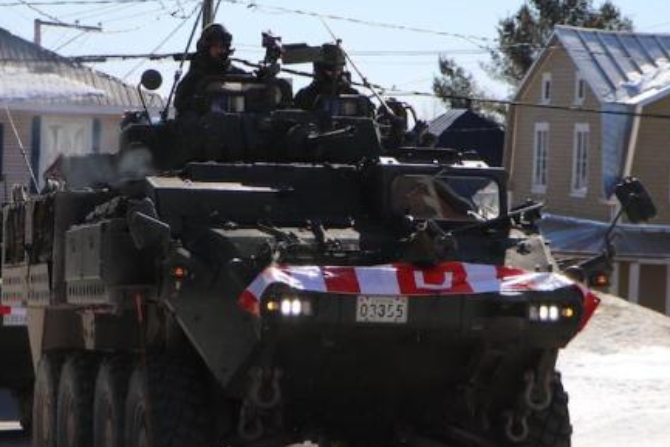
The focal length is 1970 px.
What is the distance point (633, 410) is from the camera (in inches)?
663

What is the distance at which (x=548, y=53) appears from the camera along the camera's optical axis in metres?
46.0

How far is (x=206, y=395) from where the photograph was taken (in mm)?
11793

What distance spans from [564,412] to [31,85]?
100 ft

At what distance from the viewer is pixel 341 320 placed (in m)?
10.7

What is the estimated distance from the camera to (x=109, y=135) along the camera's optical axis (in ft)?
133

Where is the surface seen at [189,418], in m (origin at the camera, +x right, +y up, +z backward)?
(-0.85, -1.14, -11.50)

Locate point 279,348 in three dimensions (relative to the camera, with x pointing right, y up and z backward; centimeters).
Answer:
(-31, -69, -1088)

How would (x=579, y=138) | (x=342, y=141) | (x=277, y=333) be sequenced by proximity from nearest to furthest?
(x=277, y=333)
(x=342, y=141)
(x=579, y=138)

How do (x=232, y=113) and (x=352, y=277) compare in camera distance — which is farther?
(x=232, y=113)

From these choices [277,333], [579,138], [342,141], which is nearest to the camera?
[277,333]

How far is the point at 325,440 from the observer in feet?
46.3

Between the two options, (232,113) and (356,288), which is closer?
(356,288)

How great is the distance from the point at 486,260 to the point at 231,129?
2.51m

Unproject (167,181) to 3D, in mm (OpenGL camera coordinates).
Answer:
(-1004, 251, -11799)

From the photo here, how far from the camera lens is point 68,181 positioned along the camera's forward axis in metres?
14.2

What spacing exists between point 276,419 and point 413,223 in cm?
143

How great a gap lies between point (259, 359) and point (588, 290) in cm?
208

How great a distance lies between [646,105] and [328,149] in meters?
29.1

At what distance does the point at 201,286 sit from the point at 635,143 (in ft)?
104

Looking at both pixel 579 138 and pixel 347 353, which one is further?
pixel 579 138

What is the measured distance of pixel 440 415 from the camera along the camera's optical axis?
1192cm

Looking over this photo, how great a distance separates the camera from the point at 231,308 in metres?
10.9
